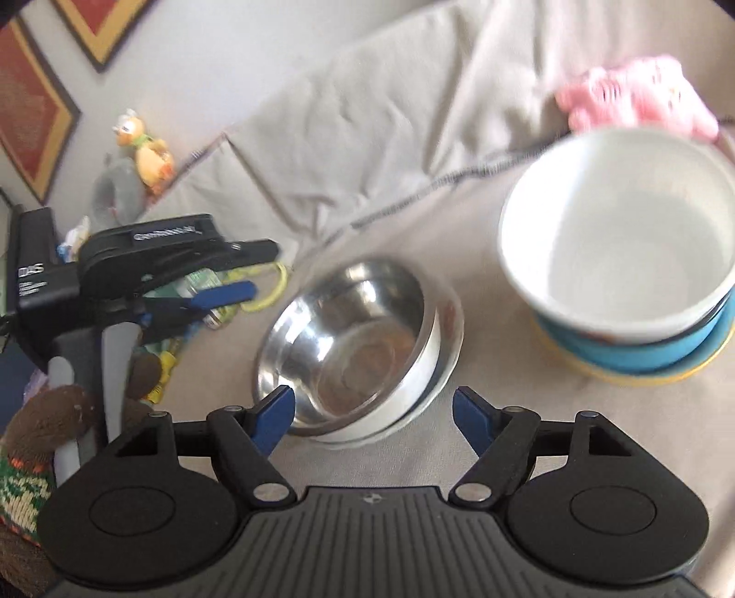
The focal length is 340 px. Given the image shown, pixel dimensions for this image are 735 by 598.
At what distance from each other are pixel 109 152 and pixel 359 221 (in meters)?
1.016

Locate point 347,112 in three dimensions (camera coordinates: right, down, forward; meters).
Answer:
(-0.042, -0.324, 0.496)

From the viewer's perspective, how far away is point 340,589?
35mm

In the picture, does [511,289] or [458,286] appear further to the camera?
[458,286]

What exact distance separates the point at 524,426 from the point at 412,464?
6.91 inches

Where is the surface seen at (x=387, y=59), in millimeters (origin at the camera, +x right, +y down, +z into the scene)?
(22, -386, 427)

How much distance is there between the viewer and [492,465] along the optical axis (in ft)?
0.214

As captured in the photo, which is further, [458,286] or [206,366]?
[206,366]

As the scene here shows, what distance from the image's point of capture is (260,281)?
0.696 m

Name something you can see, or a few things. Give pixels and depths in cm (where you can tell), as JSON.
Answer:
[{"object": "yellow plate", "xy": [645, 380]}, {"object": "yellow-orange toy", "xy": [147, 152], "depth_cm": 77.0}, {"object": "white bowl", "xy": [620, 230]}]

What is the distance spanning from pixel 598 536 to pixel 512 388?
0.659ft

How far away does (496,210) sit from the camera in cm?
38.3

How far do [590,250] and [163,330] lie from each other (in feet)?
1.029

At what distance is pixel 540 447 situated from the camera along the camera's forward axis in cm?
8.1

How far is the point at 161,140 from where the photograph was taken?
0.777m

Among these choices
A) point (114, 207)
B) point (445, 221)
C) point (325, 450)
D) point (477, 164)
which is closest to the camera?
point (325, 450)

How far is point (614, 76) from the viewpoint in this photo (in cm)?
29.5

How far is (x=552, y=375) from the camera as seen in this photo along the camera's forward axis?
21.6 cm
